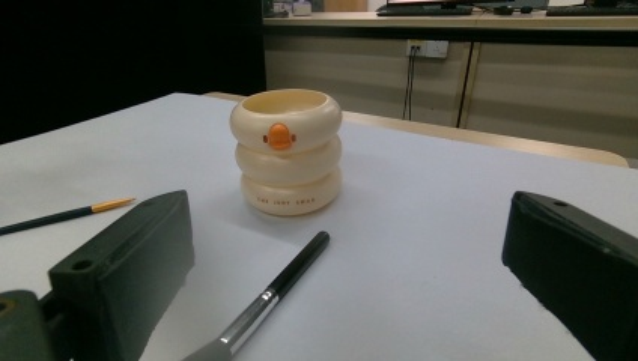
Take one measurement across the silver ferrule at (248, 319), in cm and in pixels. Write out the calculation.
Actual size ≈ 4.2 cm
Edge pixels: (227, 344), (273, 291)
Apparent size = √((273 - 227)² + (344 - 291)²) = 70 px
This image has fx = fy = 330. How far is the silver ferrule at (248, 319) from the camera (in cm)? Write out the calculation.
Depth = focal length × actual size / apparent size = 330 × 4.2 / 70 = 19.8 cm
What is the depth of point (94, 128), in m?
0.54
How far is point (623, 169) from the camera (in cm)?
36.0
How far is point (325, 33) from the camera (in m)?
1.25
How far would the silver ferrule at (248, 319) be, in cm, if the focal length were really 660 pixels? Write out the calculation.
Depth = focal length × actual size / apparent size = 660 × 4.2 / 70 = 39.6 cm
